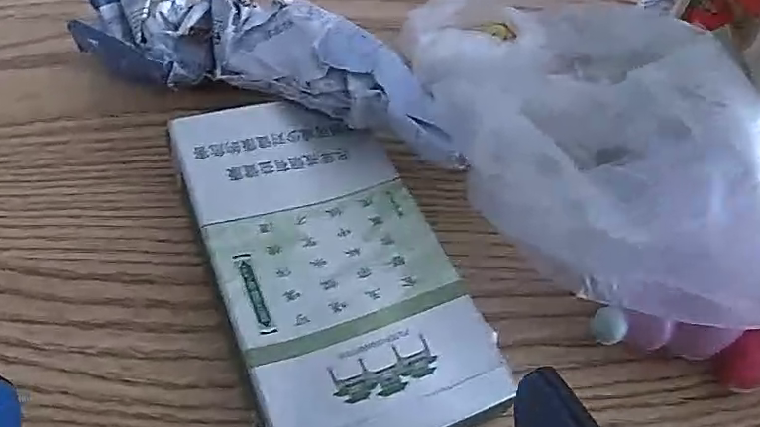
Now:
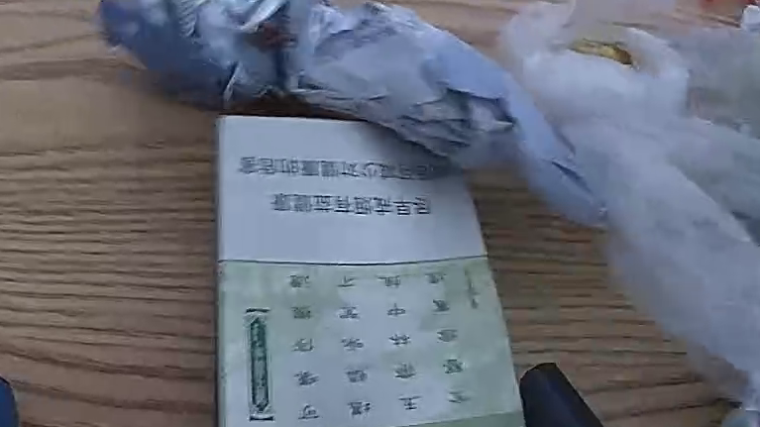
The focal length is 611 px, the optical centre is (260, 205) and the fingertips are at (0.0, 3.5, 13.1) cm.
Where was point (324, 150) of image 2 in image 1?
[256, 128]
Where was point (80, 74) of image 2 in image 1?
[61, 64]
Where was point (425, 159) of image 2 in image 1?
[330, 121]
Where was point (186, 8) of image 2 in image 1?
[135, 21]
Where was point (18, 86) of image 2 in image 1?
[11, 74]
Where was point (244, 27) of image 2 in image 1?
[178, 31]
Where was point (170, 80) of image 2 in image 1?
[125, 74]
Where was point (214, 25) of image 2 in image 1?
[155, 32]
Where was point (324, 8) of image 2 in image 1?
[243, 9]
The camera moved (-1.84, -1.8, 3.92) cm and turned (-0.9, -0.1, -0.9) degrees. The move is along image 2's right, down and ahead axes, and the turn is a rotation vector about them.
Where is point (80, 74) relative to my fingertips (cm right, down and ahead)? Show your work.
Match in image 1: (61, 64)
Lens distortion: too large to triangulate
Estimated depth ≈ 17.3 cm
Right of the camera ≈ -5.3 cm
Down from the camera ≈ -3.9 cm
Offset = (right, down, depth) − fingertips = (-5.3, -3.9, 17.3) − (0.0, 3.5, 13.1) = (-5.3, -7.4, 4.2) cm
Would the fingertips close on that exact spot? no
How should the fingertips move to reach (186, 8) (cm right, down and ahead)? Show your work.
Match in image 1: (135, 21)
Lens distortion: too large to triangulate
Estimated depth ≈ 13.9 cm
Right of the camera ≈ -1.8 cm
Down from the camera ≈ -4.7 cm
Offset = (right, down, depth) − fingertips = (-1.8, -4.7, 13.9) − (0.0, 3.5, 13.1) = (-1.8, -8.2, 0.8) cm
Would the fingertips close on that exact spot? no
